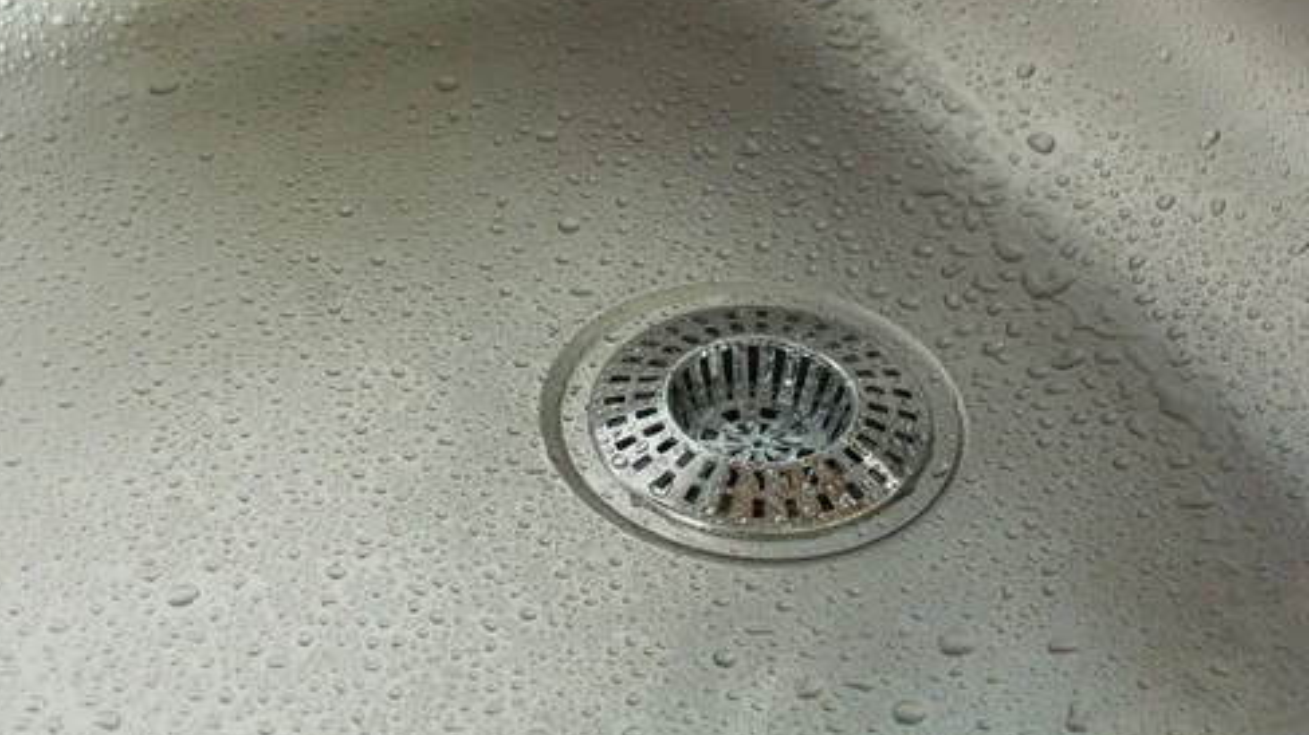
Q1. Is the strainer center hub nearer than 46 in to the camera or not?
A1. Yes.

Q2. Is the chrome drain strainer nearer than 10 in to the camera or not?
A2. No.

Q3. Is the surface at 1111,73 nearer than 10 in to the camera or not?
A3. No.

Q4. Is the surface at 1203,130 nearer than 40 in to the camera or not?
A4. Yes.

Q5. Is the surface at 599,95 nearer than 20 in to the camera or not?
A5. No.

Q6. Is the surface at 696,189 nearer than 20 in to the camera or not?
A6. No.

